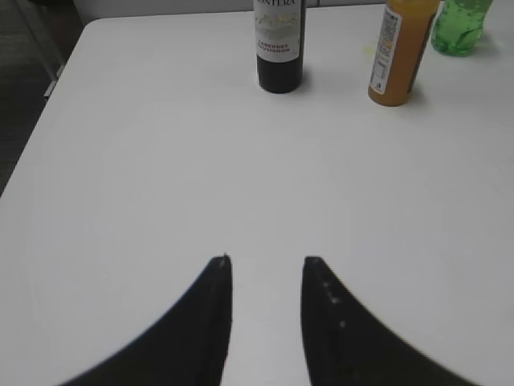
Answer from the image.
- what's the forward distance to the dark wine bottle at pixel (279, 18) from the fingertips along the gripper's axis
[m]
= 0.368
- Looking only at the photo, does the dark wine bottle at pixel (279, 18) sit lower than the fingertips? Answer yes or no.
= no
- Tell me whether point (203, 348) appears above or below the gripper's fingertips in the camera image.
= below
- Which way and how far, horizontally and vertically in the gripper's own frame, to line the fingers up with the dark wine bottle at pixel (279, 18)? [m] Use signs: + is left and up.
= -0.017, 0.088
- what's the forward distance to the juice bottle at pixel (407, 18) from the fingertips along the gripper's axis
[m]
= 0.340
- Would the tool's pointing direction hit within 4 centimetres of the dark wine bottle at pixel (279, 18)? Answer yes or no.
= no
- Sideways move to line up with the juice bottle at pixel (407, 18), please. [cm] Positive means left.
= -14.8
